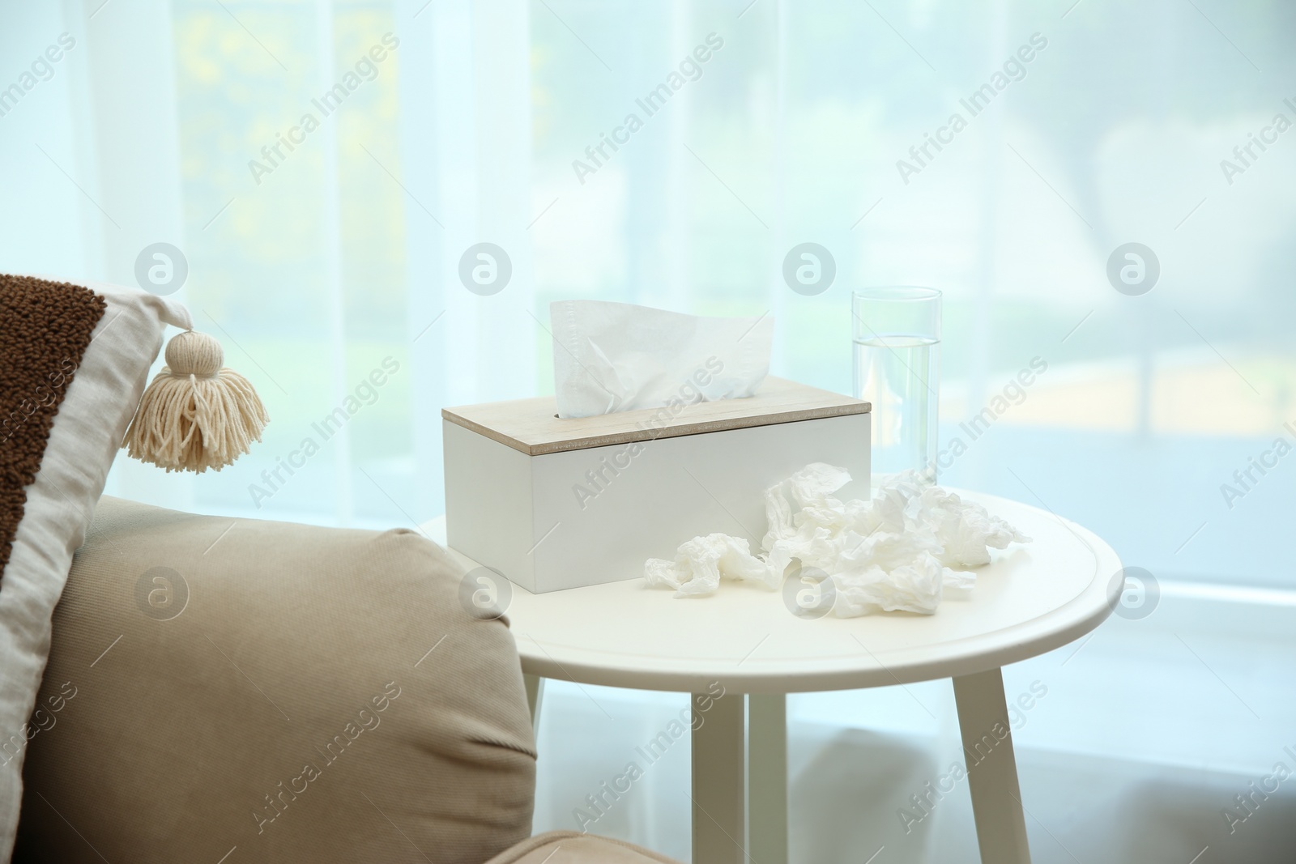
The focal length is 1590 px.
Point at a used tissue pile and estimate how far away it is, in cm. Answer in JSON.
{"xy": [849, 543], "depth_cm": 93.5}
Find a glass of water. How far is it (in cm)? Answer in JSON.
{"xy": [900, 373], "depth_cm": 105.9}
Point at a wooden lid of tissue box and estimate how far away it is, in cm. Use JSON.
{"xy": [647, 423], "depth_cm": 97.5}
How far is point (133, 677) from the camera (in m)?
0.77
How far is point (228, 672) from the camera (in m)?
0.76
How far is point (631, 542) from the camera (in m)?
0.98
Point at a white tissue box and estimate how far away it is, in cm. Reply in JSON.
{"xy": [632, 478], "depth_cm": 96.6}
